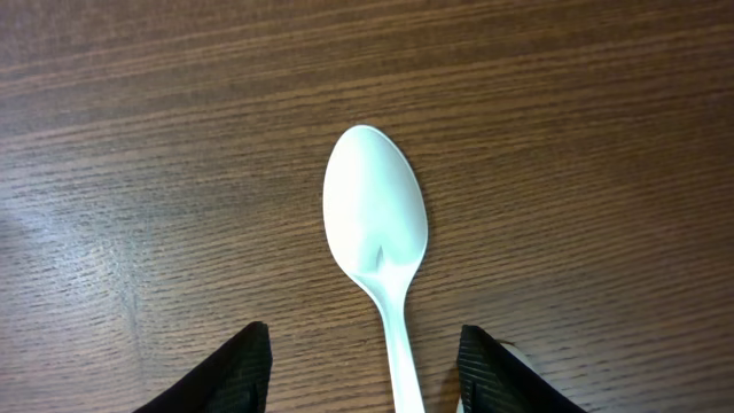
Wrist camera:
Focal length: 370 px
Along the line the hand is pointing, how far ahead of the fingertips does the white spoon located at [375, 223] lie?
Approx. 0.048 m.
